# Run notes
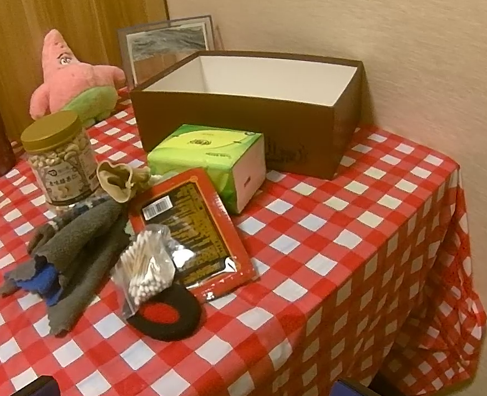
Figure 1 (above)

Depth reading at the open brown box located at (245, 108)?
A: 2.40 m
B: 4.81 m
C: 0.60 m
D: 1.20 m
C

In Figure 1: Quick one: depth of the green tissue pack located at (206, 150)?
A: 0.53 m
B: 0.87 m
A

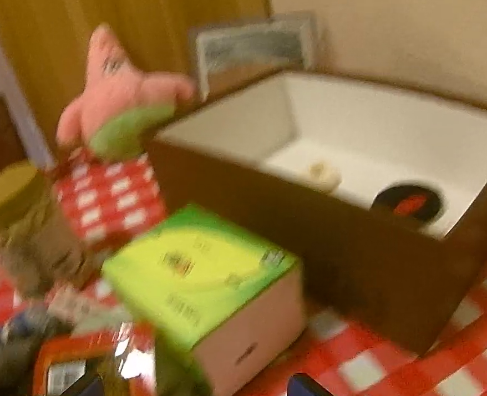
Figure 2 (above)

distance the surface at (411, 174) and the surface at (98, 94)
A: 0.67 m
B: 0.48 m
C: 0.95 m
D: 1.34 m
B

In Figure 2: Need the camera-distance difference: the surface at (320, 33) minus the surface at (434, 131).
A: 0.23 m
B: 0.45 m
A

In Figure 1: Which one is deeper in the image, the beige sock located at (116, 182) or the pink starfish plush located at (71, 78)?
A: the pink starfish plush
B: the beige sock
A

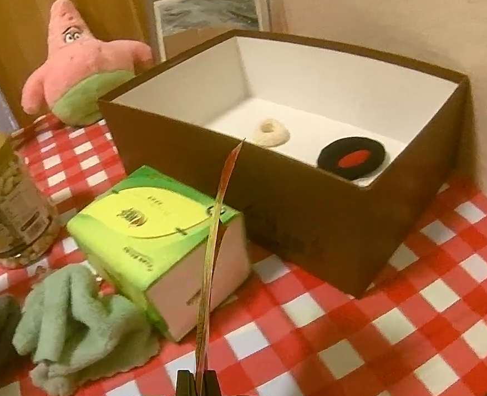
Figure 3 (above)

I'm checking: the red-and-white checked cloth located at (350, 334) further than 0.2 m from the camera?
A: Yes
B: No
A

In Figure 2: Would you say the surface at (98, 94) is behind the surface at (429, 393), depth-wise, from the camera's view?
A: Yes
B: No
A

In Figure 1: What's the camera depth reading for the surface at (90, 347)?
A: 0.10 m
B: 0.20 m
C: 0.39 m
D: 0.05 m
C

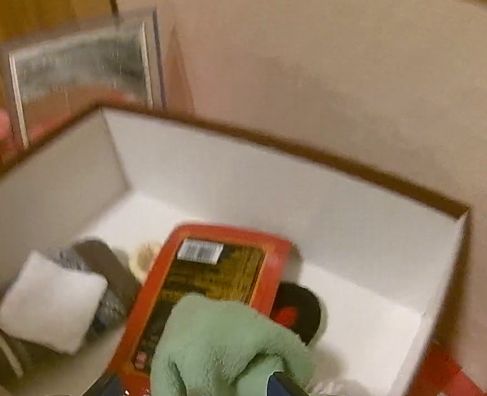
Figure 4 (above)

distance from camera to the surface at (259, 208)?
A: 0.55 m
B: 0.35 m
B

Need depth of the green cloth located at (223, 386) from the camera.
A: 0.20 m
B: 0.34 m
A

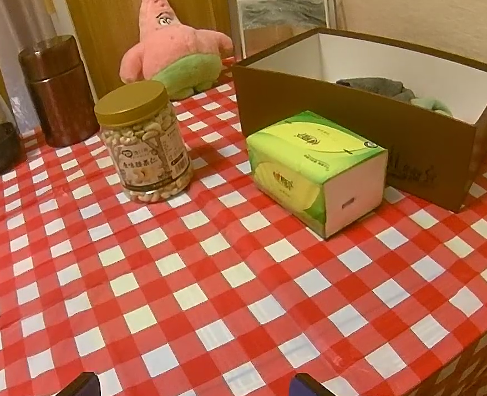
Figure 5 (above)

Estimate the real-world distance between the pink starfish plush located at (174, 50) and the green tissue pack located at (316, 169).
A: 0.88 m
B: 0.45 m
B

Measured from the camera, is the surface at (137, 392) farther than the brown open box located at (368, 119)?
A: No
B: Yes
A

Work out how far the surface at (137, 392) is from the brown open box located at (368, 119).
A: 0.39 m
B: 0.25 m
A

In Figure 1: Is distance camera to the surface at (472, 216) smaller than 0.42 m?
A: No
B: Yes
A

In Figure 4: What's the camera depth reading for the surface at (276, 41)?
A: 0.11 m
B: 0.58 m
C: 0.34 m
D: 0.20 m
C

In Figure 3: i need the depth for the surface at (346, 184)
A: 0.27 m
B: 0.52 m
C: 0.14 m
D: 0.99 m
A

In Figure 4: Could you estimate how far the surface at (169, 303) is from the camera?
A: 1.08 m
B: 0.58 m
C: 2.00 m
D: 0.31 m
D

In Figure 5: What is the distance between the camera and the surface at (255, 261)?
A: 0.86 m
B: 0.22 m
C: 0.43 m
C

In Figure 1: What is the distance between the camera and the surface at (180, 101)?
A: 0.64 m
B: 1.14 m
A

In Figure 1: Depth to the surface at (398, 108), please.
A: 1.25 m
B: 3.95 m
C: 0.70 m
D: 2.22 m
C

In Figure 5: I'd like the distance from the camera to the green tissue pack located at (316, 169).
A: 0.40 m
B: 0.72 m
A

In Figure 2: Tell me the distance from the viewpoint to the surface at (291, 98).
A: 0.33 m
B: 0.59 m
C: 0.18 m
B

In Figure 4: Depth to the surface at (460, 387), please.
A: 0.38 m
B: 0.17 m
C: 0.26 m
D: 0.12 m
C

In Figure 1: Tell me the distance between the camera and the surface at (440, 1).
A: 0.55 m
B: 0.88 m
A

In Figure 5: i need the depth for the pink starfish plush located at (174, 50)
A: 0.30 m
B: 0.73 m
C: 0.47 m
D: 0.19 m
B

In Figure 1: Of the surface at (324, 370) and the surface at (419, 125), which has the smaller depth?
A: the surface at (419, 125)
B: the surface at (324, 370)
B

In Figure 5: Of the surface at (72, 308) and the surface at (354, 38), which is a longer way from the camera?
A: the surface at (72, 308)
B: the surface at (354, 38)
B

